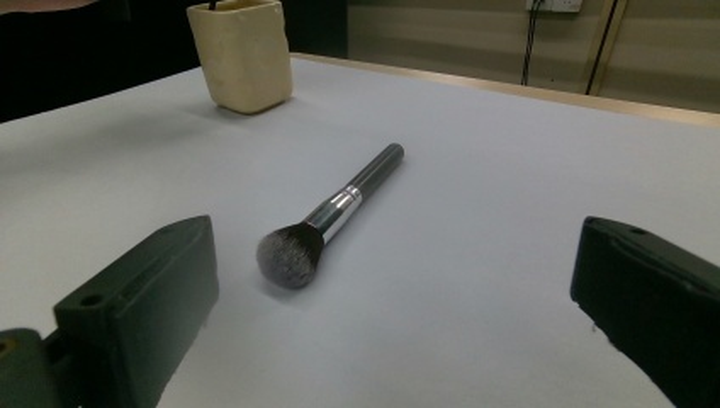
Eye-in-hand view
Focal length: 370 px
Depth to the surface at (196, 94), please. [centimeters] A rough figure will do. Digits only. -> 50
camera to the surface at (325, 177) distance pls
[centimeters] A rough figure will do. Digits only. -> 30
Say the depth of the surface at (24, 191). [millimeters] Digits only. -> 313
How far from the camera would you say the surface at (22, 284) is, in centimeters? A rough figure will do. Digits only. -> 22
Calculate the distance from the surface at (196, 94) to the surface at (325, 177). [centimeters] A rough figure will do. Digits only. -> 30
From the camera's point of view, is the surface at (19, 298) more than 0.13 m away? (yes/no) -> Yes.
